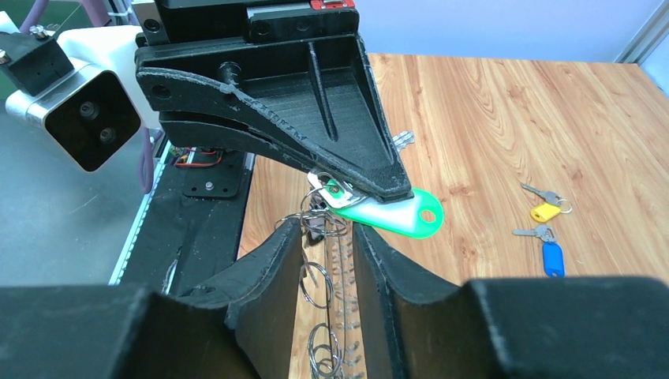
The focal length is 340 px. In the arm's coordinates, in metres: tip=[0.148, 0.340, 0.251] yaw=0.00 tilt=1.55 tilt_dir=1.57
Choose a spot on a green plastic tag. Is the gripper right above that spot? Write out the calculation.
Green plastic tag: pixel (412, 217)
Spot straight below the gripper: (309, 353)
Error right in the image ≈ 0.037 m
Error up in the image ≈ -0.004 m
Image right, in the arm's axes = (cos(yaw), sin(yaw)) = (cos(0.00), sin(0.00)) = (1.000, 0.000)
Image up, in the arm's axes = (-sin(yaw), cos(yaw)) = (0.000, 1.000)
Move = error right * image right + error up * image up = 0.037 * (1.000, 0.000) + (-0.004) * (0.000, 1.000) = (0.037, -0.004) m
New position = tip + move = (0.148, 0.340) + (0.037, -0.004) = (0.185, 0.336) m
Distance to move = sqrt(0.037^2 + (-0.004)^2) = 0.037 m
Lined up (within 0.02 m)? 0.037 >= 0.02, so no
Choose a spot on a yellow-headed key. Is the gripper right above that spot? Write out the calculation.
Yellow-headed key: pixel (544, 211)
Spot straight below the gripper: (309, 353)
Error right in the image ≈ 0.300 m
Error up in the image ≈ 0.171 m
Image right, in the arm's axes = (cos(yaw), sin(yaw)) = (cos(0.00), sin(0.00)) = (1.000, 0.000)
Image up, in the arm's axes = (-sin(yaw), cos(yaw)) = (0.000, 1.000)
Move = error right * image right + error up * image up = 0.300 * (1.000, 0.000) + 0.171 * (0.000, 1.000) = (0.300, 0.171) m
New position = tip + move = (0.148, 0.340) + (0.300, 0.171) = (0.448, 0.511) m
Distance to move = sqrt(0.300^2 + 0.171^2) = 0.345 m
Lined up (within 0.02 m)? 0.345 >= 0.02, so no
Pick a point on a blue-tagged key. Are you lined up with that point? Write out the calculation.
Blue-tagged key: pixel (554, 260)
Spot straight below the gripper: (309, 353)
Error right in the image ≈ 0.284 m
Error up in the image ≈ 0.101 m
Image right, in the arm's axes = (cos(yaw), sin(yaw)) = (cos(0.00), sin(0.00)) = (1.000, 0.000)
Image up, in the arm's axes = (-sin(yaw), cos(yaw)) = (0.000, 1.000)
Move = error right * image right + error up * image up = 0.284 * (1.000, 0.000) + 0.101 * (0.000, 1.000) = (0.284, 0.101) m
New position = tip + move = (0.148, 0.340) + (0.284, 0.101) = (0.432, 0.441) m
Distance to move = sqrt(0.284^2 + 0.101^2) = 0.301 m
Lined up (within 0.02 m)? 0.301 >= 0.02, so no
